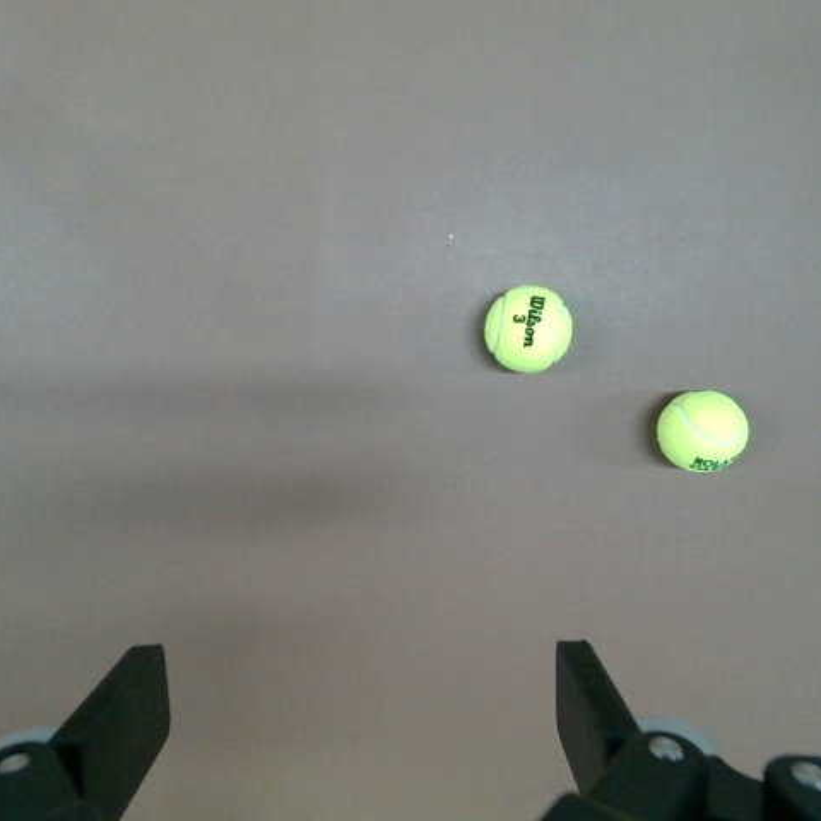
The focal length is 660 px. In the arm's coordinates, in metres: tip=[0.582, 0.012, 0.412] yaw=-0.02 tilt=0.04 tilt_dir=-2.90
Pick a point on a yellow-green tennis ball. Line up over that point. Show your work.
Yellow-green tennis ball: pixel (700, 426)
Spot straight below the gripper: (409, 421)
Error right in the picture ≈ 0.231 m
Error up in the picture ≈ 0.001 m
Picture right, in the arm's axes = (cos(yaw), sin(yaw)) = (cos(-0.02), sin(-0.02)) = (1.000, -0.020)
Picture up, in the arm's axes = (-sin(yaw), cos(yaw)) = (0.020, 1.000)
Move = error right × picture right + error up × picture up = 0.231 × (1.000, -0.020) + 0.001 × (0.020, 1.000) = (0.231, -0.004) m
Goal = tip + move = (0.582, 0.012) + (0.231, -0.004) = (0.813, 0.008) m
Distance to move = √(0.231² + (-0.004)²) = 0.231 m
Lined up before the move (within 0.02 m)? 0.231 ≥ 0.02, so no
